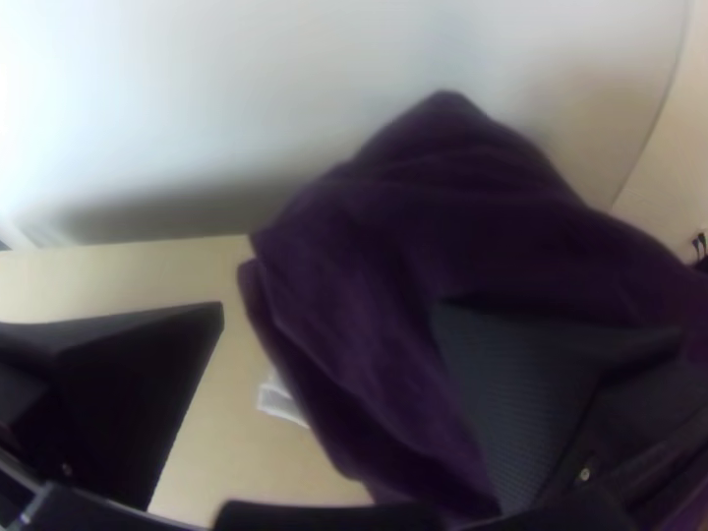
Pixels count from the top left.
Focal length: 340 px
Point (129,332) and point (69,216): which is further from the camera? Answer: point (69,216)
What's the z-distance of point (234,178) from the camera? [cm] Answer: about 54.5 centimetres
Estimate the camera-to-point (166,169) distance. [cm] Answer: about 52.2 centimetres
